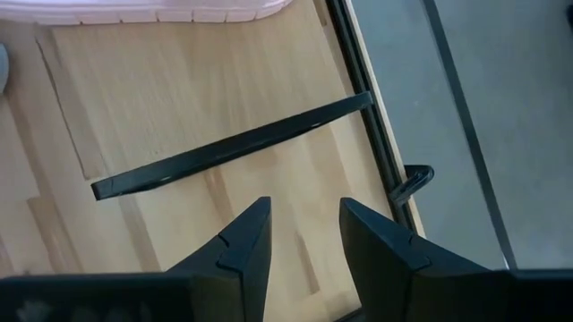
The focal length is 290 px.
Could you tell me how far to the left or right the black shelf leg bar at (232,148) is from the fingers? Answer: left 4.7 cm
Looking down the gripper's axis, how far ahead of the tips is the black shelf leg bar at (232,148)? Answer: approx. 9.3 cm
